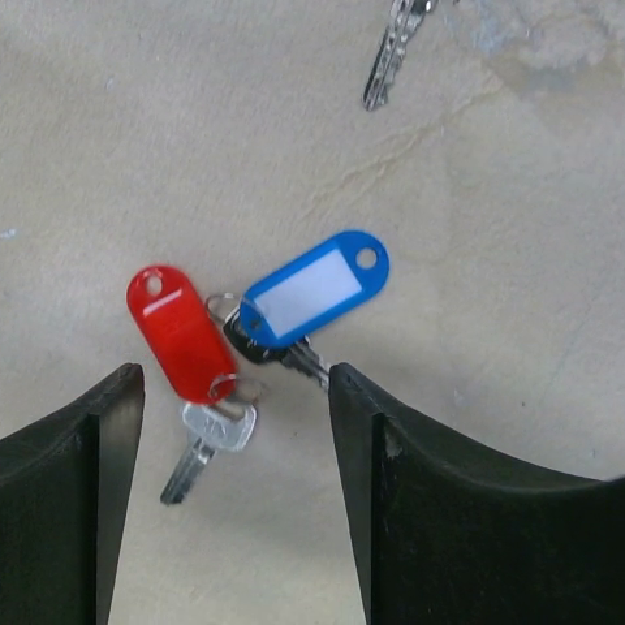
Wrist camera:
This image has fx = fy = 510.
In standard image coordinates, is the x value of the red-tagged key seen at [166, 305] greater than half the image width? No
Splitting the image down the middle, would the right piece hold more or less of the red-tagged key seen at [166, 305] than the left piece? Less
